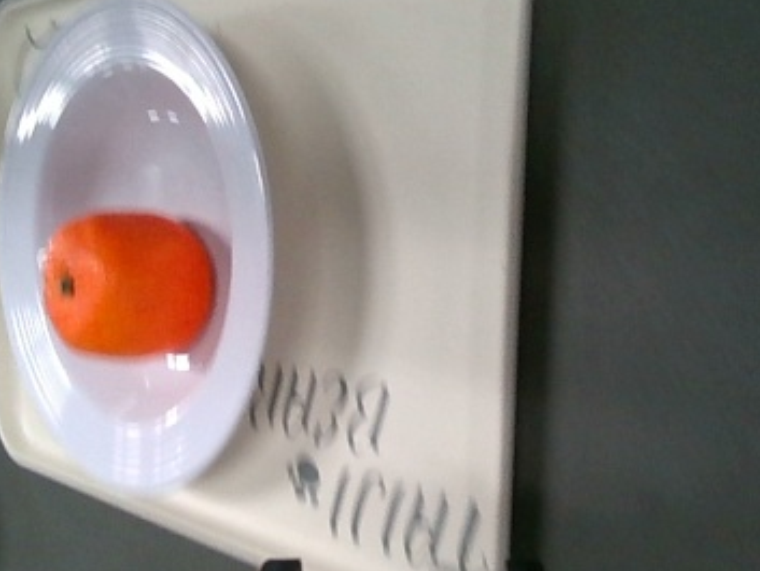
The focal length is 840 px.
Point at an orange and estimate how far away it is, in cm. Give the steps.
Position in the image: (130, 283)
Edge pixels: (44, 285), (216, 285)
Span in the image = 216 − 44 = 172 px
Actual span ≈ 7.1 cm
Depth = focal length × actual span ÷ span in the image = 840 × 7.1 ÷ 172 = 34.7 cm
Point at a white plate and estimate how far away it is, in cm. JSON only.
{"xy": [130, 18], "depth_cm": 37.0}
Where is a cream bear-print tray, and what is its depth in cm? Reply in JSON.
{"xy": [410, 128], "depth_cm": 30.7}
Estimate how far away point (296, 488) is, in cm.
35.8
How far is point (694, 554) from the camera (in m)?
0.25
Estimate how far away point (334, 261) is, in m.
0.34
